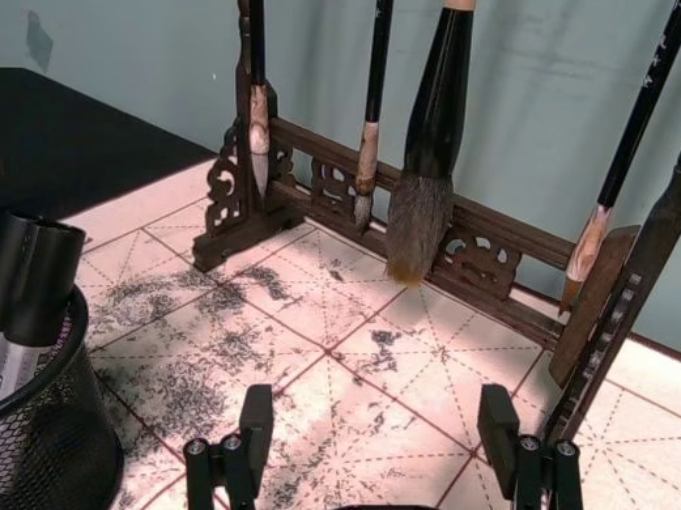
Quick check: how far is point (562,213) from point (660,203) in cm? Leave out the unit. Answer: 15.1
Quick check: how far is point (153,304) from point (431,430) in cm? Leave out the unit. Answer: 19.3
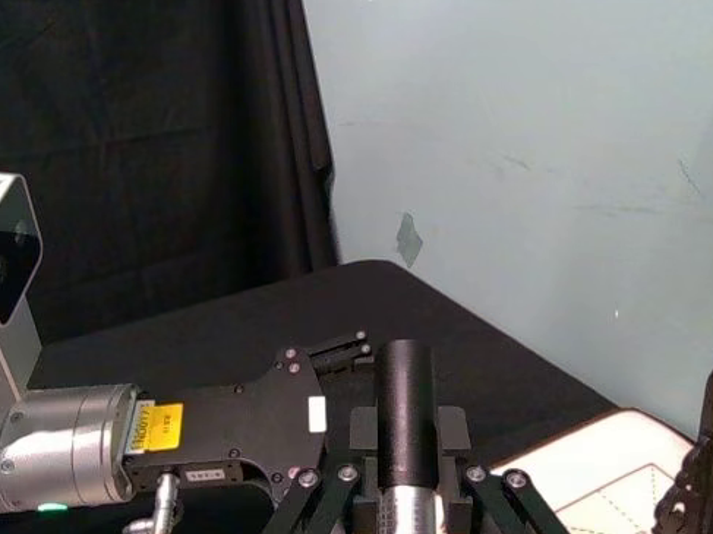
Quick check: how far is point (10,107) from point (174,108) in cm? Leave out the unit. Answer: 20.0
Quick check: how far is point (217,226) from point (479,72) in cm? Leave out the unit. Answer: 51.2
